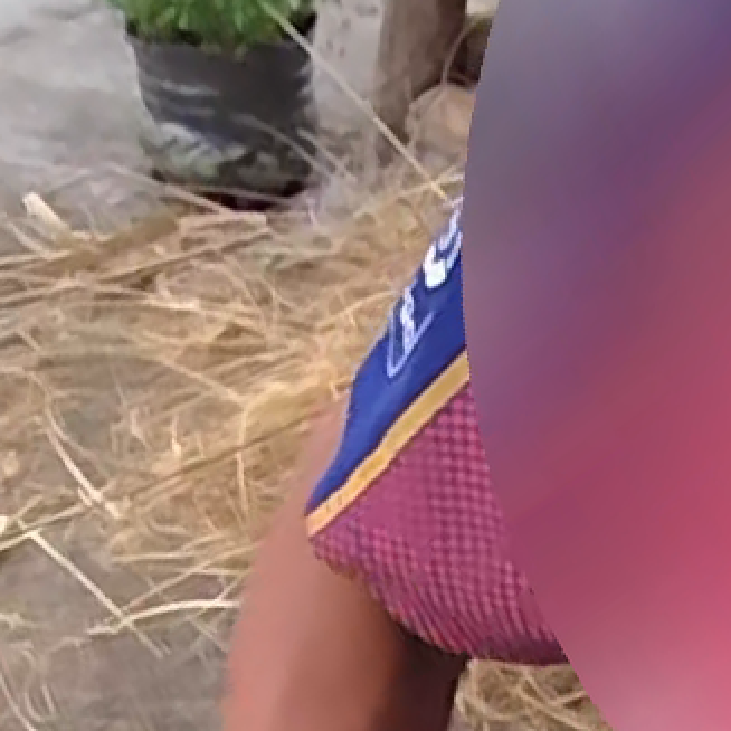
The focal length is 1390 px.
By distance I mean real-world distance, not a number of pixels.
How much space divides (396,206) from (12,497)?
0.43m

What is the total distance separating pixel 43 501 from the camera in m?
1.16

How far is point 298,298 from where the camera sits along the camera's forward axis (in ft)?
4.40

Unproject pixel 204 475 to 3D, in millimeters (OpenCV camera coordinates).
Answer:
(-131, 89, 1128)

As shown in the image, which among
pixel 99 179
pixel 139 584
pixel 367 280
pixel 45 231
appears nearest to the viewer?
pixel 139 584

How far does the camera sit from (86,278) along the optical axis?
1.50m

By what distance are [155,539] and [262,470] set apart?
0.333 feet

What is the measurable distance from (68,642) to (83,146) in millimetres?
1206

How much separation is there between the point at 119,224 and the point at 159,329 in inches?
12.66

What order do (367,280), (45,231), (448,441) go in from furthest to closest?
(45,231) → (367,280) → (448,441)

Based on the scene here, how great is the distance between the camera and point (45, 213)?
5.525 ft

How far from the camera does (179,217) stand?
163.9 cm

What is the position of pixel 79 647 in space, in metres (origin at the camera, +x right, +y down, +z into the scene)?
(-0.212, 0.209, 1.016)

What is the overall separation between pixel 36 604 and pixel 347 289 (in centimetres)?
42.7

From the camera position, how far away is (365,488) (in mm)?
376

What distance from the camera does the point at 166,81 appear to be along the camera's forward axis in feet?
5.55

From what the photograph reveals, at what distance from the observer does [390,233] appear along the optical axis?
127.1 centimetres

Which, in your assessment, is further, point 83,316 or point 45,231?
point 45,231

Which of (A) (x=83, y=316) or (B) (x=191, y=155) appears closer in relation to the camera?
(A) (x=83, y=316)

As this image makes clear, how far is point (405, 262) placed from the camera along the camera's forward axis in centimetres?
130.5

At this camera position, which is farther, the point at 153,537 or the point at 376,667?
the point at 153,537

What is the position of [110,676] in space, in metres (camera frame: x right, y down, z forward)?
(-0.189, 0.230, 1.013)

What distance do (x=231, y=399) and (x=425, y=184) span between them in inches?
10.78
